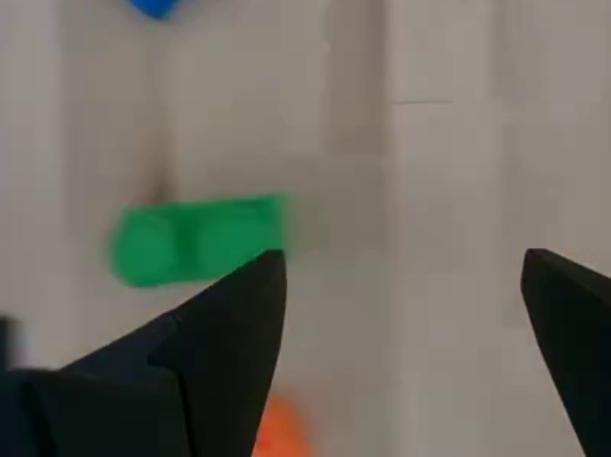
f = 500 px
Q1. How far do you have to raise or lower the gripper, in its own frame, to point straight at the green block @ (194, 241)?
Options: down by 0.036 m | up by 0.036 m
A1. down by 0.036 m

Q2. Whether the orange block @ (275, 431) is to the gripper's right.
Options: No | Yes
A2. No

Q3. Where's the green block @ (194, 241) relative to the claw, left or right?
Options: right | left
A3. left

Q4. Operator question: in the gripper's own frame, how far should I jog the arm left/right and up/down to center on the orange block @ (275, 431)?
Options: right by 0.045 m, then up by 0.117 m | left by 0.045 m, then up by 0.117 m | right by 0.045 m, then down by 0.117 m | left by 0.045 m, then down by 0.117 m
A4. left by 0.045 m, then down by 0.117 m

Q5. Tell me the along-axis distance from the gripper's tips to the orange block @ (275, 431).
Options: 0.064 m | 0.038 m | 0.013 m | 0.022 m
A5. 0.064 m

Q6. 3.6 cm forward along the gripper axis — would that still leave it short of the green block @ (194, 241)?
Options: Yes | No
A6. Yes

